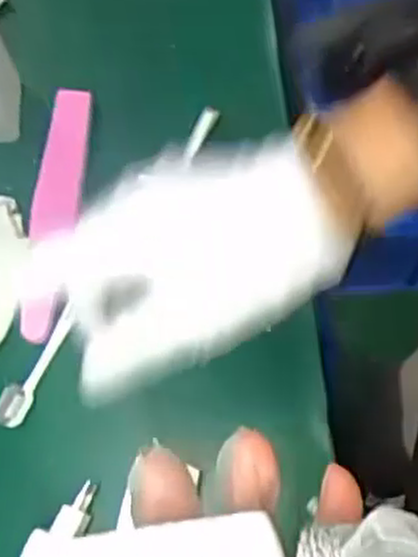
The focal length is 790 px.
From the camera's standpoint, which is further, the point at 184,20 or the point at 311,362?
the point at 184,20

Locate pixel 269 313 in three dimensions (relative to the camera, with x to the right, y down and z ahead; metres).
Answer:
(0.025, 0.015, 0.326)

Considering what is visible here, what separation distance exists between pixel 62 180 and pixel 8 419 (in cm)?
16.8

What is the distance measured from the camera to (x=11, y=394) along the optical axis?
1.653ft

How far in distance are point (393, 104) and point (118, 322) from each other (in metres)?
0.145

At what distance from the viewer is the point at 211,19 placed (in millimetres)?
582

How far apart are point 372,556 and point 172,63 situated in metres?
0.469

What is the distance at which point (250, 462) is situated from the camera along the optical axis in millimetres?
230

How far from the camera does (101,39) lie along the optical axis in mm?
591

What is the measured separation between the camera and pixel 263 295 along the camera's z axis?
323mm

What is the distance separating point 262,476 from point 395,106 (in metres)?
0.165

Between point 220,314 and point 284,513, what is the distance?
215 mm

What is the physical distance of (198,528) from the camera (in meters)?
0.205

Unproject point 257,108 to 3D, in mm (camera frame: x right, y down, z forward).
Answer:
(37, -125, 593)

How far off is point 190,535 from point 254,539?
0.018 metres

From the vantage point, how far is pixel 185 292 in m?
0.325

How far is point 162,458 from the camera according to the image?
0.233m

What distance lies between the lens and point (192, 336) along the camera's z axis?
0.330 metres

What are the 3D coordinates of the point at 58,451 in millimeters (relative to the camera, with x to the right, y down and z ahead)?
(-105, 123, 564)
